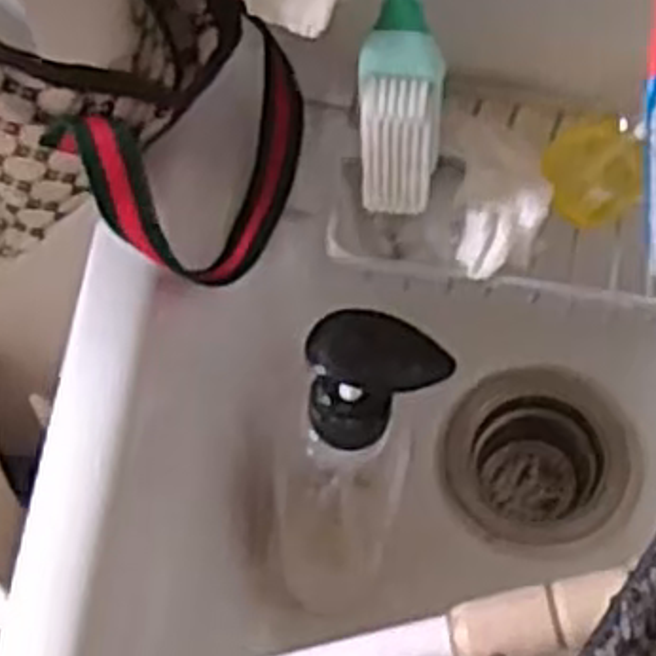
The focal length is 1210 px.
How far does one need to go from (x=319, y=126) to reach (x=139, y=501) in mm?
188

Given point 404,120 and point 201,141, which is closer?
point 404,120

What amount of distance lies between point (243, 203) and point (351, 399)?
119mm

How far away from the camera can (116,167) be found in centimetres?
45.7

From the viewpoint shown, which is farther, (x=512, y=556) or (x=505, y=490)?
(x=505, y=490)

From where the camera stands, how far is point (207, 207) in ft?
1.854

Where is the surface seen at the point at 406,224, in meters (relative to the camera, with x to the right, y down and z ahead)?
(0.039, -0.051, 0.594)

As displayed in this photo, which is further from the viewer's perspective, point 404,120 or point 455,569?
point 455,569

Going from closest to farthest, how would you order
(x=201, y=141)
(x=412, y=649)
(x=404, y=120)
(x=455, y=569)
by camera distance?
1. (x=412, y=649)
2. (x=404, y=120)
3. (x=201, y=141)
4. (x=455, y=569)

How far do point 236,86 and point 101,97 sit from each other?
4.71 inches

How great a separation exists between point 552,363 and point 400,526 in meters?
0.136

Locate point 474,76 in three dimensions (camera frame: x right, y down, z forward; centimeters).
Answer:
(7.4, -12.7, 60.2)

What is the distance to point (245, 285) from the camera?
1.848ft

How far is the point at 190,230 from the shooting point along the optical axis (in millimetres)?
562

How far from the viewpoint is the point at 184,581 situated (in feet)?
1.758

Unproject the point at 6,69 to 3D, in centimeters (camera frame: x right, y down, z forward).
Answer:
(-11.3, -9.2, 43.8)

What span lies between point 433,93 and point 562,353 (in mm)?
278

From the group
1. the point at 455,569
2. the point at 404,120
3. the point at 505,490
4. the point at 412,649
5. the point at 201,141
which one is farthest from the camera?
the point at 505,490

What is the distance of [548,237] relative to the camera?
0.600 m

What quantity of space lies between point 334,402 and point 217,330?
0.077 m

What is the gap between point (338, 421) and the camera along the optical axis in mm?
508

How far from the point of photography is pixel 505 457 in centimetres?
79.7

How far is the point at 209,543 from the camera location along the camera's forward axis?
21.67 inches
